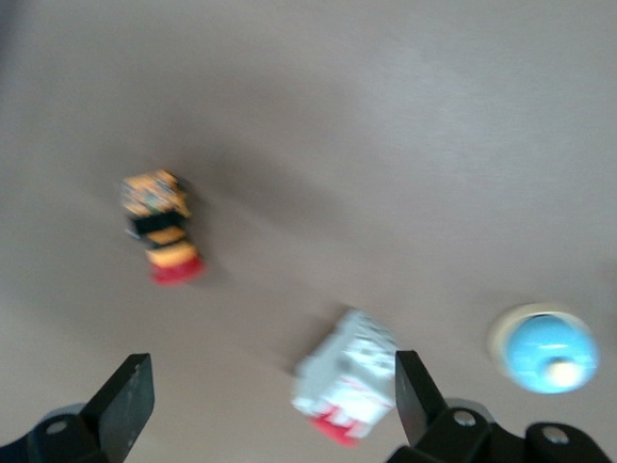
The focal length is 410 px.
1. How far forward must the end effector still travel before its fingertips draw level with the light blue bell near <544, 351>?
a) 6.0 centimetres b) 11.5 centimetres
b)
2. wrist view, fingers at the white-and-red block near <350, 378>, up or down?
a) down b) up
a)
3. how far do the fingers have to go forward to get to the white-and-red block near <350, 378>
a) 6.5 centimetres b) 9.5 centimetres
b)
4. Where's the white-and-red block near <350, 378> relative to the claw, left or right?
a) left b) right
b)
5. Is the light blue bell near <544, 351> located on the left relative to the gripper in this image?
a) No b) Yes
a)
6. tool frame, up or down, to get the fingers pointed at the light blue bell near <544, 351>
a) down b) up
a)
